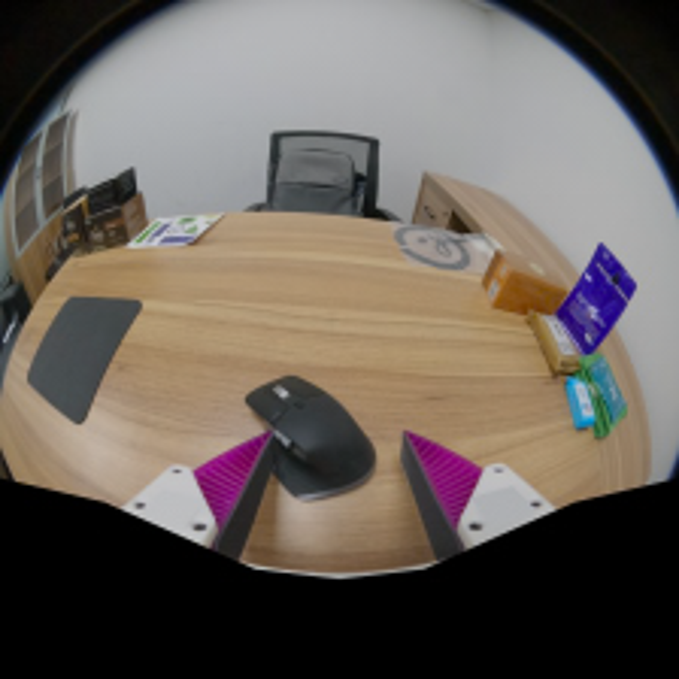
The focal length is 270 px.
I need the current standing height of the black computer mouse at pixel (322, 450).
4.5 centimeters

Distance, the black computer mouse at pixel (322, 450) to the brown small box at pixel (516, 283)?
36.9 centimeters

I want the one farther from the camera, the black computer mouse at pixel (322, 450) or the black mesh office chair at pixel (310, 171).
the black mesh office chair

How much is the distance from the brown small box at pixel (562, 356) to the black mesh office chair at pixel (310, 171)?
87.6 centimeters

